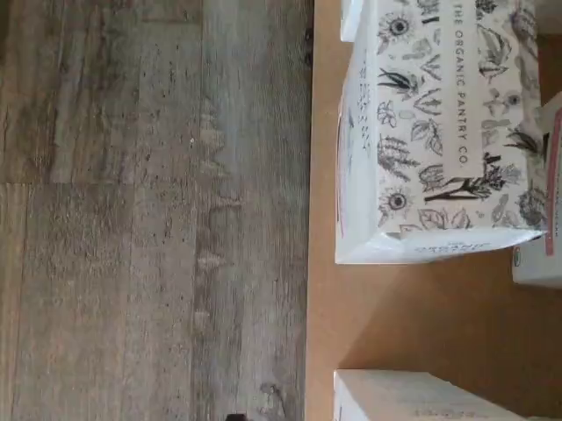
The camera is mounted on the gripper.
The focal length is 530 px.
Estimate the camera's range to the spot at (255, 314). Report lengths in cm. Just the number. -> 44.7
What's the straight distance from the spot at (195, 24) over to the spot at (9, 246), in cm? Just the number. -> 25.2
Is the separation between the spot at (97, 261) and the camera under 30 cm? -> No.
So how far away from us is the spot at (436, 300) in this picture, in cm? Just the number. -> 37.7
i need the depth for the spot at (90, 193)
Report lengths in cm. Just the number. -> 45.7
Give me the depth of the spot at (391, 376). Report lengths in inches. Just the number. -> 13.2
